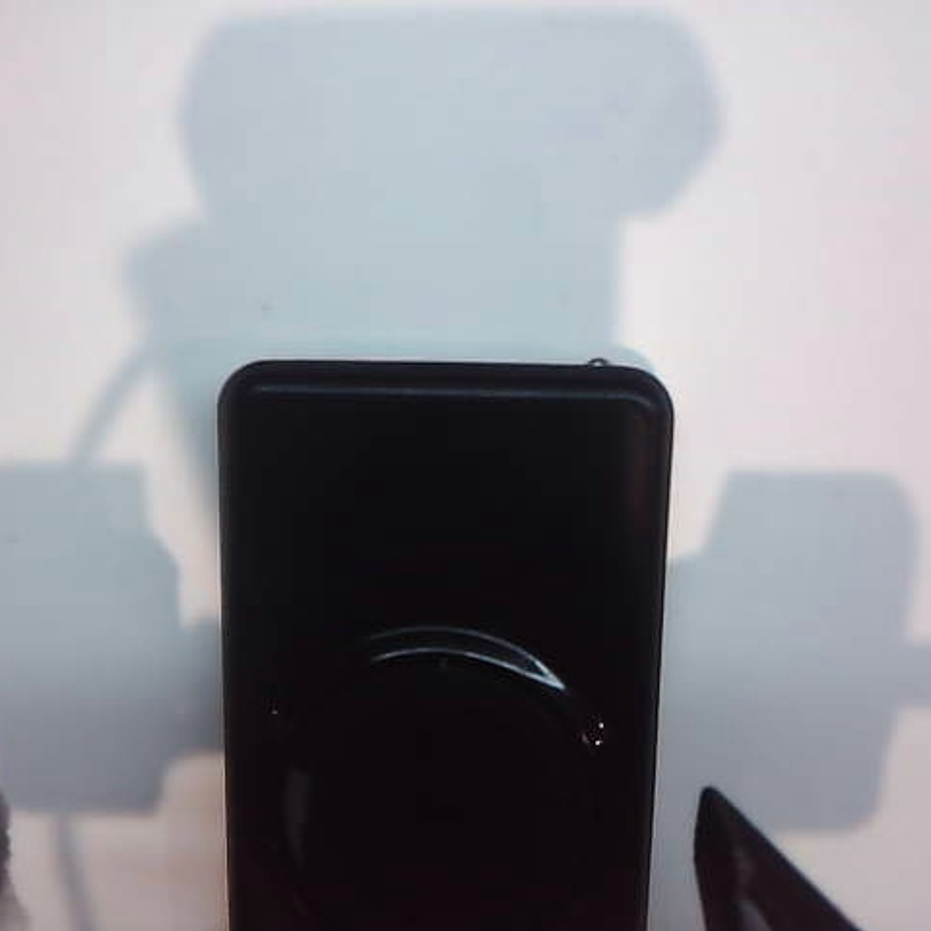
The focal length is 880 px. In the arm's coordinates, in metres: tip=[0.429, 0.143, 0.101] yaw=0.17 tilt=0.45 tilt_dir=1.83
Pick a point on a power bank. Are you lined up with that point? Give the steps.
Power bank: pixel (445, 641)
Going straight down, the gripper lands at: (385, 678)
Offset right in the image: about 0.009 m
Offset up in the image: about 0.006 m
Image right, in the arm's axes = (cos(yaw), sin(yaw)) = (cos(0.17), sin(0.17)) = (0.986, 0.169)
Image up, in the arm's axes = (-sin(yaw), cos(yaw)) = (-0.169, 0.986)
Move = offset right * image right + offset up * image up = 0.009 * (0.986, 0.169) + 0.006 * (-0.169, 0.986) = (0.008, 0.007) m
Goal = tip + move = (0.429, 0.143) + (0.008, 0.007) = (0.437, 0.150) m
Distance to move = sqrt(0.008^2 + 0.007^2) = 0.011 m
Lined up (within 0.02 m)? 0.011 < 0.02, so yes
